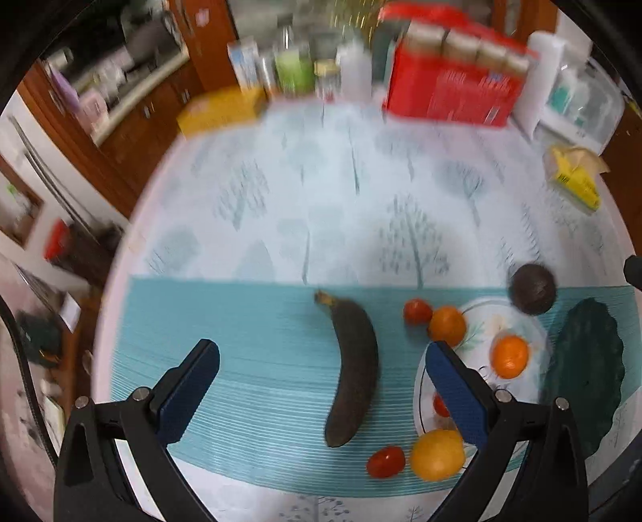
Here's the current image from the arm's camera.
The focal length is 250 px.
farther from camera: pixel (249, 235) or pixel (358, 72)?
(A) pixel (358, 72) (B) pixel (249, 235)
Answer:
A
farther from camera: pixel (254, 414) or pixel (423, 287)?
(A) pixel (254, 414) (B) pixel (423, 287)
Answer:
B
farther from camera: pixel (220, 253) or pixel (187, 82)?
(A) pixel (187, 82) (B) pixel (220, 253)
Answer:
A
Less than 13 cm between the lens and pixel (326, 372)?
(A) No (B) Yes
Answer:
A
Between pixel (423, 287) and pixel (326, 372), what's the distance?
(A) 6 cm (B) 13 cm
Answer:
B
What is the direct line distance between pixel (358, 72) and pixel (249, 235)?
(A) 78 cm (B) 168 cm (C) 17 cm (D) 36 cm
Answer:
D
